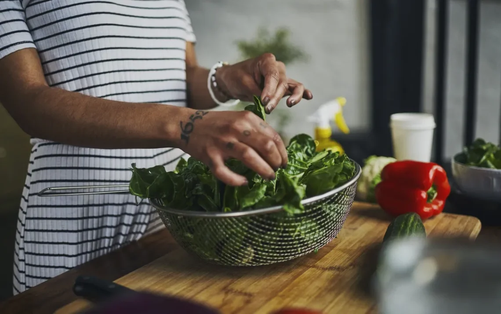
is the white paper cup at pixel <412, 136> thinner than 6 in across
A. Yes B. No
A. Yes

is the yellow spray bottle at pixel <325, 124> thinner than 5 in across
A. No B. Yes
B. Yes

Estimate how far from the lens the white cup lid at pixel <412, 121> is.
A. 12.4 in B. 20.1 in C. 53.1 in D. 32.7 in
C. 53.1 in

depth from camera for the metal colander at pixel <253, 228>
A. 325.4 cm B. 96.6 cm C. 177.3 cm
B. 96.6 cm

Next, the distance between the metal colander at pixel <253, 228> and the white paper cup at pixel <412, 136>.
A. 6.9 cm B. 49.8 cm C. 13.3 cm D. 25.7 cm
B. 49.8 cm

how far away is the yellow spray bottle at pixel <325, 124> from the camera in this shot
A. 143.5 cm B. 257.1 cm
A. 143.5 cm

